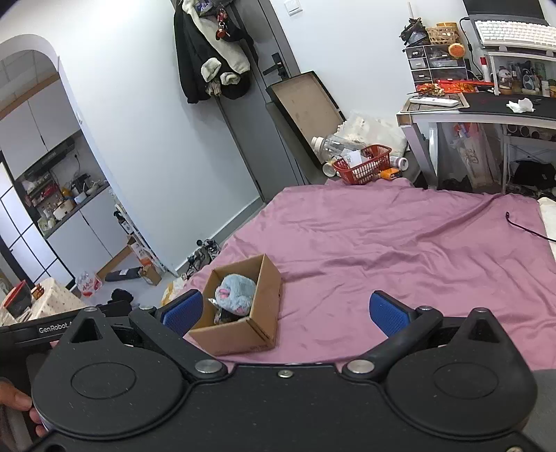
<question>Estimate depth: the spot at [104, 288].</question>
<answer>1.955 m</answer>
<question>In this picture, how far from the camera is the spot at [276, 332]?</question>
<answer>0.467 m</answer>
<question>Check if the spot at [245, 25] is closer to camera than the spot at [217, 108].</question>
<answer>yes</answer>
